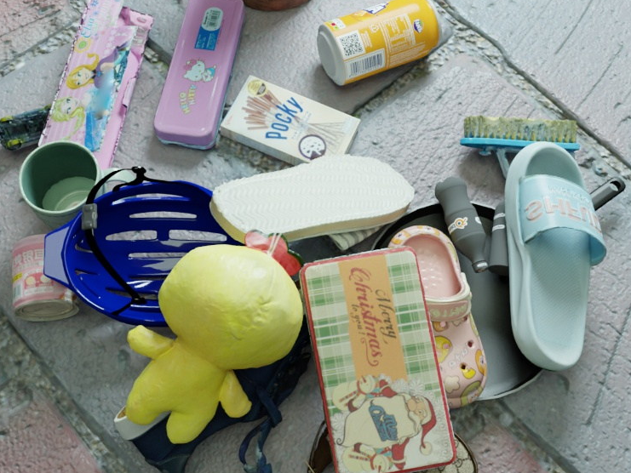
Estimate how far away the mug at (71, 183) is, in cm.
84.8
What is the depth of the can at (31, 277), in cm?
82.6
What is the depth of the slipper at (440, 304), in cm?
79.5
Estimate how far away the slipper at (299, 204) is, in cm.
82.4
